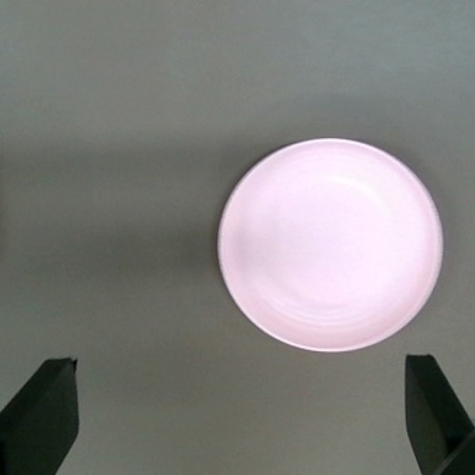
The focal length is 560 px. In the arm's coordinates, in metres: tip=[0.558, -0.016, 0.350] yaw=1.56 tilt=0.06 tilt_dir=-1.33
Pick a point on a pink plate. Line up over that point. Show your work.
Pink plate: at (330, 236)
Going straight down, the gripper lands at: (286, 179)
Error right in the image ≈ 0.040 m
Error up in the image ≈ -0.054 m
Image right, in the arm's axes = (cos(yaw), sin(yaw)) = (cos(1.56), sin(1.56)) = (0.011, 1.000)
Image up, in the arm's axes = (-sin(yaw), cos(yaw)) = (-1.000, 0.011)
Move = error right × image right + error up × image up = 0.040 × (0.011, 1.000) + (-0.054) × (-1.000, 0.011) = (0.054, 0.039) m
Target = tip + move = (0.558, -0.016) + (0.054, 0.039) = (0.612, 0.023) m
Length of the move = √(0.054² + 0.039²) = 0.067 m
Lined up before the move (within 0.02 m)? 0.067 ≥ 0.02, so no
